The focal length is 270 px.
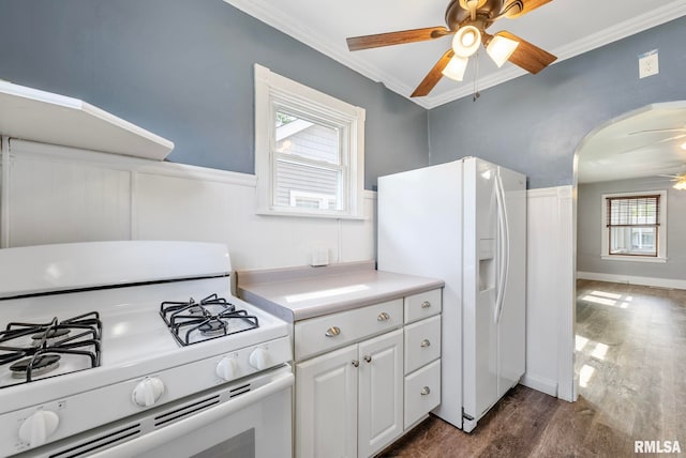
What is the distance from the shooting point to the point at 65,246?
105 cm

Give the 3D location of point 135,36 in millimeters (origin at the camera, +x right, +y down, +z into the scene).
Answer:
(-979, -908, 1289)

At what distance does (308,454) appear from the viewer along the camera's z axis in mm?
1115

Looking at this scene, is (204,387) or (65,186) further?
(65,186)

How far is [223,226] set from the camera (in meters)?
1.53

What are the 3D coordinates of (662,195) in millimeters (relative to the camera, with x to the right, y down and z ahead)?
(6889, -727, 5879)

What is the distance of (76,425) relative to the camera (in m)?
0.58

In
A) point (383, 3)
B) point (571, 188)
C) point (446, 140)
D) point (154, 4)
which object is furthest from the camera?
point (446, 140)

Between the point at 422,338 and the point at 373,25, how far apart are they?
79.3 inches

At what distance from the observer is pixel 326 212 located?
1.97 m

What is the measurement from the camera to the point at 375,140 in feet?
7.68

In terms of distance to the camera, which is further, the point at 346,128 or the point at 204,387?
the point at 346,128

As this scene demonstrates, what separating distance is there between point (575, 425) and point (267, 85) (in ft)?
9.38

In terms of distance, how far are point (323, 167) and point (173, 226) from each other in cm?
108

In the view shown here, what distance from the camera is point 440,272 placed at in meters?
1.75

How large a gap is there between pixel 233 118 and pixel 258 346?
1.29 m

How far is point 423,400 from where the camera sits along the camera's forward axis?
162 cm

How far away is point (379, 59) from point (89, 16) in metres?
1.74

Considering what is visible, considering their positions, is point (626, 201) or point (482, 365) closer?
point (482, 365)

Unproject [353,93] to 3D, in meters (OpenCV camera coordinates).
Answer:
(0.08, -1.08, 2.17)

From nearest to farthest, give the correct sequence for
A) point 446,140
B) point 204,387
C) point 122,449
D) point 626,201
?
1. point 122,449
2. point 204,387
3. point 446,140
4. point 626,201

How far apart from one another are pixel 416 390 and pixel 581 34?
8.40 feet

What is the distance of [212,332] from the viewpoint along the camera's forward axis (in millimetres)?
861
